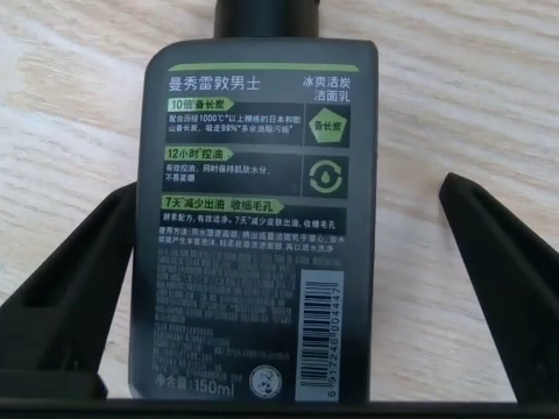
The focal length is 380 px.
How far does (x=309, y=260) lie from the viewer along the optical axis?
0.094 m

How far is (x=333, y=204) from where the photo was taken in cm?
9.5

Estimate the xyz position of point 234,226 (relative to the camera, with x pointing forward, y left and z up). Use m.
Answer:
(0.096, 0.012, -0.004)

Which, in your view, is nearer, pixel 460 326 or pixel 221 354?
pixel 221 354

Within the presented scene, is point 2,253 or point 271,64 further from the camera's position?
point 2,253

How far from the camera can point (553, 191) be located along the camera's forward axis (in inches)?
5.26

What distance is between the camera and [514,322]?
0.286 feet

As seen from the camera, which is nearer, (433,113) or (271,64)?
(271,64)

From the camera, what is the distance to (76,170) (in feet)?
0.486

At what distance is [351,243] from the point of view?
0.310 feet

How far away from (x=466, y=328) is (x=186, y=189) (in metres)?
0.107

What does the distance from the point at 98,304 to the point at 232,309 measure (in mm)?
32

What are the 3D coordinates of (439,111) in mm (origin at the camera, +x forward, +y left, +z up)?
(138, -58, 36)

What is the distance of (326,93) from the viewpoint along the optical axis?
9.7 cm

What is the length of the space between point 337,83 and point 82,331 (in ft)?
0.273

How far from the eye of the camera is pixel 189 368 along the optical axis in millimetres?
94

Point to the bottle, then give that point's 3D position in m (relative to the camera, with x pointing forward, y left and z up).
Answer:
[281, 184], at (0.096, 0.000, 0.006)
